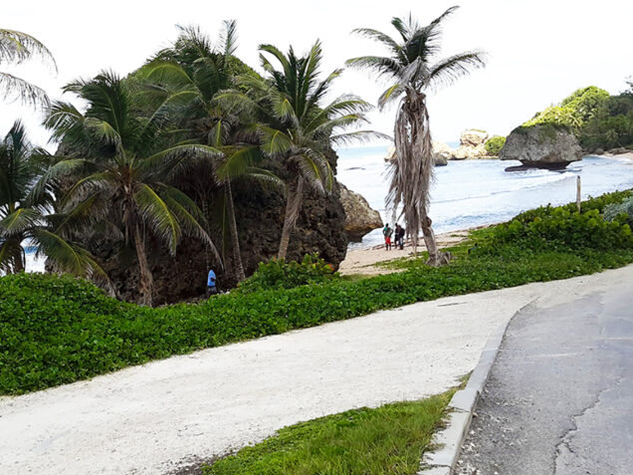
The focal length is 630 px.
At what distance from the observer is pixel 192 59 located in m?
20.5

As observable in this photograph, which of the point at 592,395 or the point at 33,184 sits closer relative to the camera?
the point at 592,395

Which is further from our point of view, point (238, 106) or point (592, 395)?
point (238, 106)

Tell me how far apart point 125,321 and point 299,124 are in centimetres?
995

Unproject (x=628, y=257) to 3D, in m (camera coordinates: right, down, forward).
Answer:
(7.38, 0.47, 16.14)

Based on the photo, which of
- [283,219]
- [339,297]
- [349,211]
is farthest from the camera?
[349,211]

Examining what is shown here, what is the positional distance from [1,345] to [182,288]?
469 inches

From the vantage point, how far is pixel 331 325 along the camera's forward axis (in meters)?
11.8

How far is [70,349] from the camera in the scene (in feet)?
31.3

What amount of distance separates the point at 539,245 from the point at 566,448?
13065mm

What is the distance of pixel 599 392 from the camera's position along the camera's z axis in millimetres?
6282

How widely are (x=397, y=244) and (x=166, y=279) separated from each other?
16.4 meters

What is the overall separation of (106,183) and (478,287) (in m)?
9.41

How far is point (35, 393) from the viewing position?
8.54 metres

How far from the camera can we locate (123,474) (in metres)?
5.49

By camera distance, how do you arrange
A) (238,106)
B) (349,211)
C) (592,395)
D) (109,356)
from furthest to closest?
(349,211) → (238,106) → (109,356) → (592,395)

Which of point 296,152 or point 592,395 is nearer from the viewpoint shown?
point 592,395

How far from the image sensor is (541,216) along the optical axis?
2040cm

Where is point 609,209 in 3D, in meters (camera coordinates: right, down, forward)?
(9.29, -0.90, 21.55)

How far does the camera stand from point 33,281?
1109 centimetres

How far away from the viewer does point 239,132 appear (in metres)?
20.0

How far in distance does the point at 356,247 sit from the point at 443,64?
24.7 m

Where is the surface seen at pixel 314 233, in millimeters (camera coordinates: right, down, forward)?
(-121, -149, 23377)
